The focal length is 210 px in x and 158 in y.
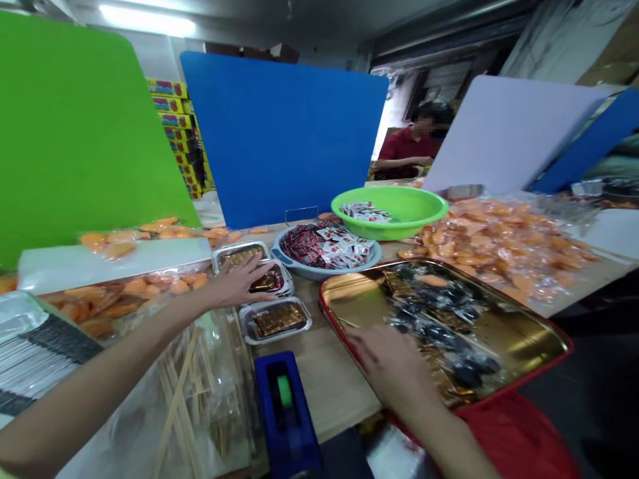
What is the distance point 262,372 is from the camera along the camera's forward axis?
0.290 meters

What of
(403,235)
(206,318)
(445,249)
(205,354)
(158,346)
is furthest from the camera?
(445,249)

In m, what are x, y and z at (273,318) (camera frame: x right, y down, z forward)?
(-0.094, 0.210, 0.413)

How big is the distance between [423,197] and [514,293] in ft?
1.313

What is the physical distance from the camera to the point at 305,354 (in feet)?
1.237

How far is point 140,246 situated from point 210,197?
1.286 feet

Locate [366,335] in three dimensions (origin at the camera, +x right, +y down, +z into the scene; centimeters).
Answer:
(5.8, 16.0, 27.2)

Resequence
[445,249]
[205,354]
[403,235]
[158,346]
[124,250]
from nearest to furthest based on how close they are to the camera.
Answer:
[158,346]
[205,354]
[124,250]
[403,235]
[445,249]

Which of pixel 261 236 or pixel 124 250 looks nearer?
pixel 124 250

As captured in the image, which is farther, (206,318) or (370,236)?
(370,236)

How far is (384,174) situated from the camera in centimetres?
193.9

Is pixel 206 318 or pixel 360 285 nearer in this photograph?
pixel 206 318

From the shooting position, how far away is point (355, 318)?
467 mm

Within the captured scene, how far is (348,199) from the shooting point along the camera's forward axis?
69.4cm

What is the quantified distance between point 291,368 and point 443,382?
0.788 feet

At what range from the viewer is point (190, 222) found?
0.678 meters

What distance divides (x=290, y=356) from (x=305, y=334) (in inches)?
3.78

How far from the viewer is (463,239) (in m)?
0.741

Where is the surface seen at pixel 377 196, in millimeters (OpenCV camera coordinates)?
(189, -193, 724)

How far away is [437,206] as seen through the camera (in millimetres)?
618

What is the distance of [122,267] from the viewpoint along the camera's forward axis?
426 mm

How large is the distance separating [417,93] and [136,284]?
29.039 feet

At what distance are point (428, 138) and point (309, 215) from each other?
5.047 ft
